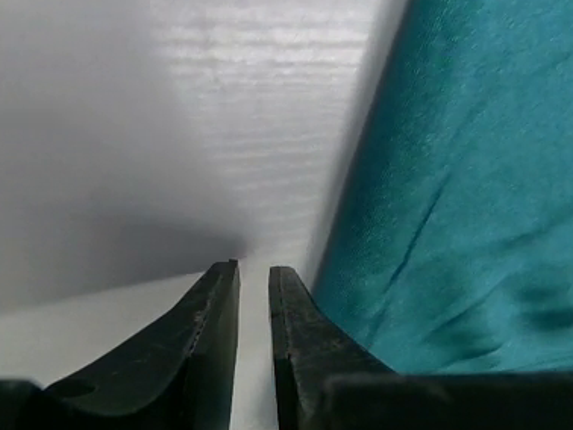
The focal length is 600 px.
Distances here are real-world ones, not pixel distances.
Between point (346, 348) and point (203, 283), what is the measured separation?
0.04 meters

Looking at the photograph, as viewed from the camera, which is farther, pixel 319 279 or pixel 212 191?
pixel 319 279

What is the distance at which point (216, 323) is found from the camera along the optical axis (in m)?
0.11

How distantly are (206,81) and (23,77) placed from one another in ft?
0.12

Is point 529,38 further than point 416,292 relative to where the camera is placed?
No

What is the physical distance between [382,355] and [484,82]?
0.321 ft

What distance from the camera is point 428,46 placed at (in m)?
0.14

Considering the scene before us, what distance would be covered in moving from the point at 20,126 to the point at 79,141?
0.46 inches

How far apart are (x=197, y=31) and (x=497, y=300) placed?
0.15 m

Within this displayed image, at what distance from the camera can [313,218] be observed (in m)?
0.16

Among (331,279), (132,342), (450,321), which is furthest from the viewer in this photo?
(450,321)

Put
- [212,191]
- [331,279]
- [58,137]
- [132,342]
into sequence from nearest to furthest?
[132,342] → [58,137] → [212,191] → [331,279]

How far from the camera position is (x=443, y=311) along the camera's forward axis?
7.94 inches

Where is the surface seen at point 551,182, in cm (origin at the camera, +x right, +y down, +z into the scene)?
(8.3, -1.0, 18.6)

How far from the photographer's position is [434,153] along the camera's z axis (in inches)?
6.05

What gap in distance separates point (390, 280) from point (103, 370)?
0.11m

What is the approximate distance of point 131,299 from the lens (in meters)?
0.15

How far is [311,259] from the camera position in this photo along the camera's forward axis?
0.550 feet

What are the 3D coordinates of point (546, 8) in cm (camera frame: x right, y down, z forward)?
(6.4, -5.1, 14.6)

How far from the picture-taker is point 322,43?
0.13 meters

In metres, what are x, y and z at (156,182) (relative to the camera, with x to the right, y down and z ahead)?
(-0.029, -0.007, 0.133)

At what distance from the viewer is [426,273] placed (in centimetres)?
18.5

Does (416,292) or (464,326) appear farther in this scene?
(464,326)
